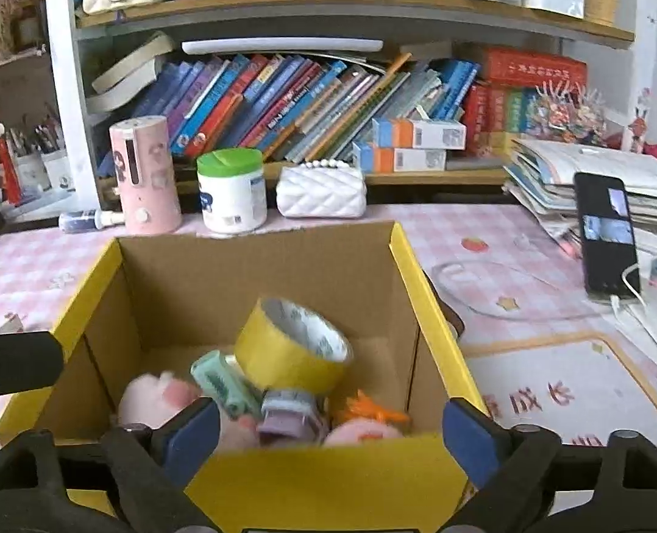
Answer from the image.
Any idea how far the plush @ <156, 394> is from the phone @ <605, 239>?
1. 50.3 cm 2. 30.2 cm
1
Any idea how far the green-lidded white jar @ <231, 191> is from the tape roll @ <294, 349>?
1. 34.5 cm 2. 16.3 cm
1
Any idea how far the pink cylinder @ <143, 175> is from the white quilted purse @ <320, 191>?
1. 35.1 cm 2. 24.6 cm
2
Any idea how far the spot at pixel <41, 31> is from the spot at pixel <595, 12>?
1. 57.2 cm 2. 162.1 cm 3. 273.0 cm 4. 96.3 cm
4
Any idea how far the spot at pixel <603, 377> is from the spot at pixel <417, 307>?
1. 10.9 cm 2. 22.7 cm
2
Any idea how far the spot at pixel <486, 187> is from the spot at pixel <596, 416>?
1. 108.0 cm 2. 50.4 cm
2
